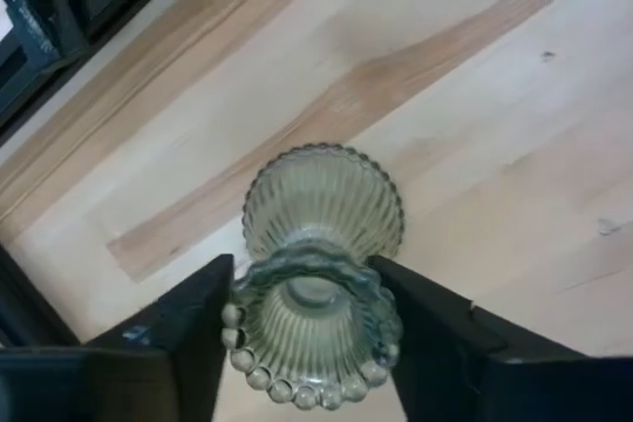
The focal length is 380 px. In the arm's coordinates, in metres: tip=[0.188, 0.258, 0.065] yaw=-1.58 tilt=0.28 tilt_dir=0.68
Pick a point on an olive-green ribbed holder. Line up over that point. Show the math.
Olive-green ribbed holder: pixel (318, 264)
Going straight down, the gripper lands at: (302, 282)
Offset right in the image ≈ 0.005 m
Offset up in the image ≈ 0.012 m
Image right, in the arm's axes = (cos(yaw), sin(yaw)) = (cos(-1.58), sin(-1.58)) = (-0.009, -1.000)
Image up, in the arm's axes = (-sin(yaw), cos(yaw)) = (1.000, -0.009)
Move = offset right × image right + offset up × image up = 0.005 × (-0.009, -1.000) + 0.012 × (1.000, -0.009) = (0.012, -0.005) m
New position = tip + move = (0.188, 0.258) + (0.012, -0.005) = (0.200, 0.253) m
Distance to move = √(0.012² + (-0.005)²) = 0.013 m
Lined up already (within 0.02 m)? 0.013 < 0.02, so yes
